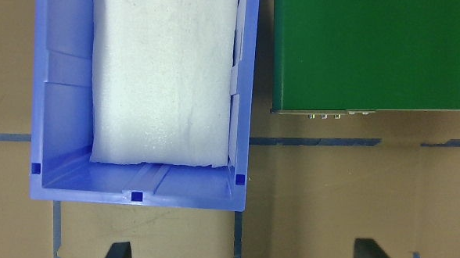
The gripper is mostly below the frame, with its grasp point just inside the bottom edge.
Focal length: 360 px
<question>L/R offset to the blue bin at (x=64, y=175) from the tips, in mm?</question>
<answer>166 millimetres to the left, more or less.</answer>
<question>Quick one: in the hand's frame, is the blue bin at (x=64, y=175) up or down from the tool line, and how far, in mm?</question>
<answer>The gripper should go 24 millimetres down.</answer>
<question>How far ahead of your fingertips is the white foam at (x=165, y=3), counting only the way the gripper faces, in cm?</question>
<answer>29.1 centimetres forward.</answer>
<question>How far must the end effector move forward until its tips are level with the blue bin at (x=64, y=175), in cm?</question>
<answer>About 21.2 centimetres, forward only.</answer>
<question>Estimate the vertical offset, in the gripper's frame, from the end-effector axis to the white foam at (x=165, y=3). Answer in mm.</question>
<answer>It's 164 millimetres up in the gripper's frame.</answer>
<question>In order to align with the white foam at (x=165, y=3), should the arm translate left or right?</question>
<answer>Left, as far as I can tell.</answer>
